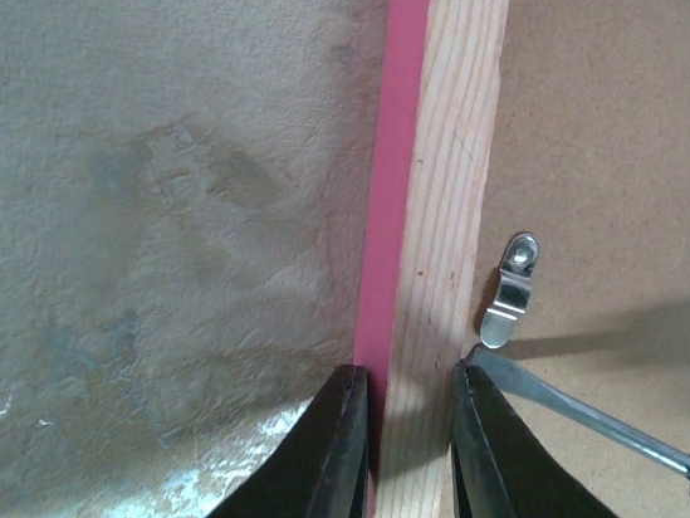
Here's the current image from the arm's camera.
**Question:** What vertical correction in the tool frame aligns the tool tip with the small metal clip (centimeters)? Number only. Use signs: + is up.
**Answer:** +2.3

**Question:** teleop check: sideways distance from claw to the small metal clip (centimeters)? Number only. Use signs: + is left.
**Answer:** -2.2

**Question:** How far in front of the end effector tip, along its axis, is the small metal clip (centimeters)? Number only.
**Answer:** 1.4

